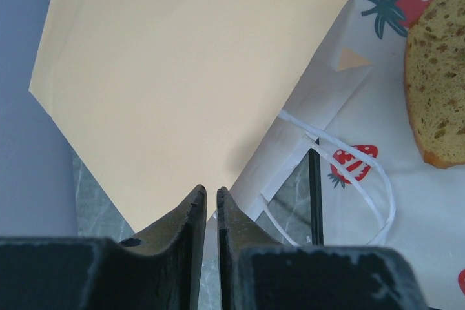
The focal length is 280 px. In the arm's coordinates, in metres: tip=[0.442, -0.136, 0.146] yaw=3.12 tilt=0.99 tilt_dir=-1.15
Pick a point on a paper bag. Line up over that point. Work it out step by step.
Paper bag: pixel (443, 232)
Where the gripper would land: (292, 172)
Gap right in the image ≈ 0.113 m
Gap up in the image ≈ -0.038 m
Image right, in the arm's axes = (cos(yaw), sin(yaw)) = (cos(3.12), sin(3.12)) = (-1.000, 0.022)
Image up, in the arm's axes = (-sin(yaw), cos(yaw)) = (-0.022, -1.000)
Move = gap right × image right + gap up × image up = 0.113 × (-1.000, 0.022) + (-0.038) × (-0.022, -1.000) = (-0.112, 0.040) m
Target = tip + move = (0.442, -0.136) + (-0.112, 0.040) = (0.330, -0.096) m
Length of the move = √((-0.112)² + 0.040²) = 0.119 m
Already lined up (within 0.02 m)? 0.119 ≥ 0.02, so no
